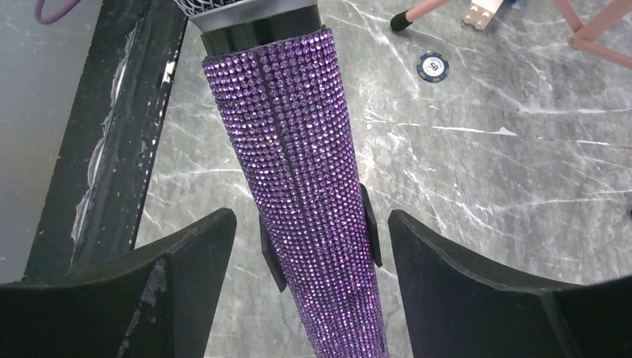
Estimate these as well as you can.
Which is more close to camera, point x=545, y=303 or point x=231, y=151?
point x=545, y=303

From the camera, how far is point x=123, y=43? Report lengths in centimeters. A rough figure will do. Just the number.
42

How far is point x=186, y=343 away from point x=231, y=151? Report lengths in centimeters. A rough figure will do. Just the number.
31

